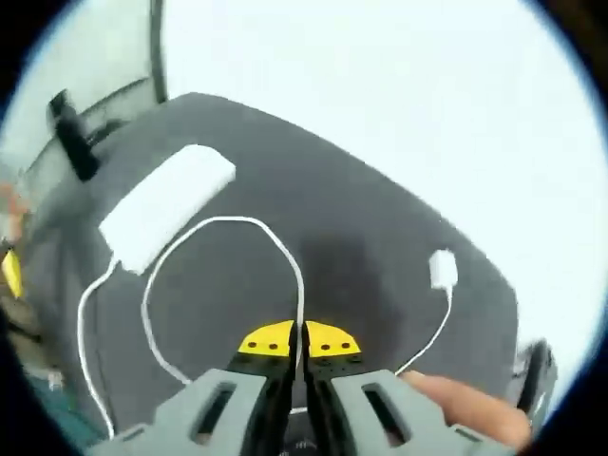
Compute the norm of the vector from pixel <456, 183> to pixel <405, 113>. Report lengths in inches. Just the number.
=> 6.6
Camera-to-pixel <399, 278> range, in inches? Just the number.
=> 10.3
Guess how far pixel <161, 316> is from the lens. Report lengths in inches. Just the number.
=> 6.7
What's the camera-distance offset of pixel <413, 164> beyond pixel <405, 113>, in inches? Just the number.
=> 2.3
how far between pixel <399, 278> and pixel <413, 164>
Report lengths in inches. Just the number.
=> 8.8
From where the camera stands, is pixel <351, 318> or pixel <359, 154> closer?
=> pixel <351, 318>
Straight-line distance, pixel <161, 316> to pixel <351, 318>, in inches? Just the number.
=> 8.9
